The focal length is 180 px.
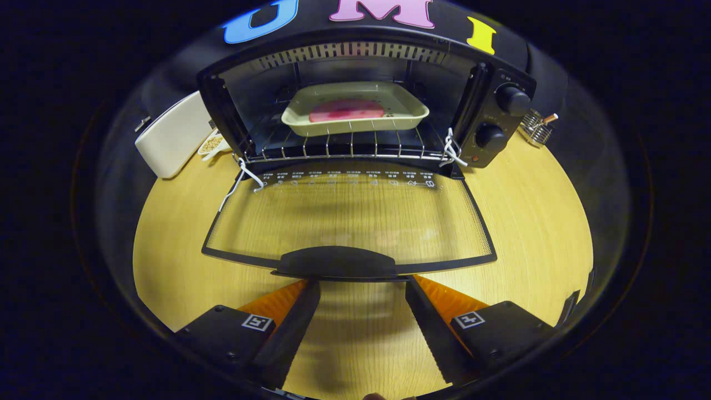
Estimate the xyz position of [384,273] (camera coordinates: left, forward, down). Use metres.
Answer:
(-0.021, 0.151, 0.067)

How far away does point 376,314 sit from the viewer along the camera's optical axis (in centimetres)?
14.0

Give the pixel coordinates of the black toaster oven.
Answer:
[355, 105]

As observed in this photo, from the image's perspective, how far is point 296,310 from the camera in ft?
0.295

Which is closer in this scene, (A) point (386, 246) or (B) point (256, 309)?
(B) point (256, 309)

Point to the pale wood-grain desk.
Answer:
(527,211)

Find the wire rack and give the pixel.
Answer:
[344,147]

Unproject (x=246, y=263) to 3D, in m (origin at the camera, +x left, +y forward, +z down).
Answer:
(0.120, 0.157, 0.068)

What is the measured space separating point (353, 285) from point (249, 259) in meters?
0.113

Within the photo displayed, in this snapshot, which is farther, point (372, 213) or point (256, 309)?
point (372, 213)

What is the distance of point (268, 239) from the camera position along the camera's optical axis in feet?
0.578

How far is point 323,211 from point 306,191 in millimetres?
38

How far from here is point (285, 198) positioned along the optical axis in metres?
0.203

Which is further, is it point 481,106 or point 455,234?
point 455,234

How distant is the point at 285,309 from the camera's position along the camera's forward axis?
90mm

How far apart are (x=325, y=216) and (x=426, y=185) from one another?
127 mm

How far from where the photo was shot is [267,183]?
0.711 ft

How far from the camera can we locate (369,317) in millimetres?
139

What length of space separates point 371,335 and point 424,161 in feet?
0.756

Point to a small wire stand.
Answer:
[536,128]

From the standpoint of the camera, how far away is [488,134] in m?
0.147
